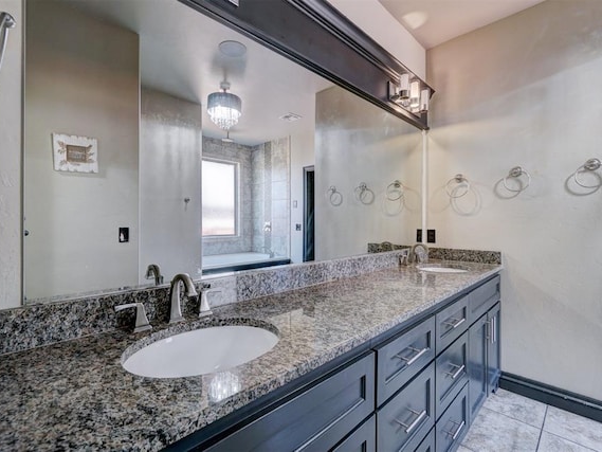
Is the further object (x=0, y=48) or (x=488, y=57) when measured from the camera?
(x=488, y=57)

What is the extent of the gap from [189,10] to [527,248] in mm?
2404

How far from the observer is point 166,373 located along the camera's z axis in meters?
0.84

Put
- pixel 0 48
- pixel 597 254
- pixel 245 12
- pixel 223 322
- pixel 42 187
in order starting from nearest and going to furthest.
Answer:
pixel 0 48 → pixel 42 187 → pixel 223 322 → pixel 245 12 → pixel 597 254

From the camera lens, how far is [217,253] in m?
1.23

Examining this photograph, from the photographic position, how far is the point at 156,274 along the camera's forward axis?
3.42 ft

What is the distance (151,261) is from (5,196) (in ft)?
1.37

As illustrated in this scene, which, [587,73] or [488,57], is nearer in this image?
[587,73]

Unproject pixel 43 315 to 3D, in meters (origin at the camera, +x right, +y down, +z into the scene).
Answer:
(-0.67, 0.23, 0.79)

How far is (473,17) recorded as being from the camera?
7.35 feet

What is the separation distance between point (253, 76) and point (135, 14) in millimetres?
489

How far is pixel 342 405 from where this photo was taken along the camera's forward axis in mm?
854

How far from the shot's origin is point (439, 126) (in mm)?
2597

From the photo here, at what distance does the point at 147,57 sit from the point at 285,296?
1038 millimetres

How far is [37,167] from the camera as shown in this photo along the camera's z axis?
80 cm

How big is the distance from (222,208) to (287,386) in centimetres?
75

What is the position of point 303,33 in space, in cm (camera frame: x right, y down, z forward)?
(1, -90, 147)

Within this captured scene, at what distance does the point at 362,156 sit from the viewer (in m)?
2.14

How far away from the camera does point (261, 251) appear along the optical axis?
4.62ft

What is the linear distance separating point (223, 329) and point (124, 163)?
2.03 feet

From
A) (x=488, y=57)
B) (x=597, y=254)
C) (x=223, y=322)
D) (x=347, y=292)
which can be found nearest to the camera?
(x=223, y=322)

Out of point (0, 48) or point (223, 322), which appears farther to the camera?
point (223, 322)

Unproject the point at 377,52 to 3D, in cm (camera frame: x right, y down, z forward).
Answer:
(47, -108, 197)
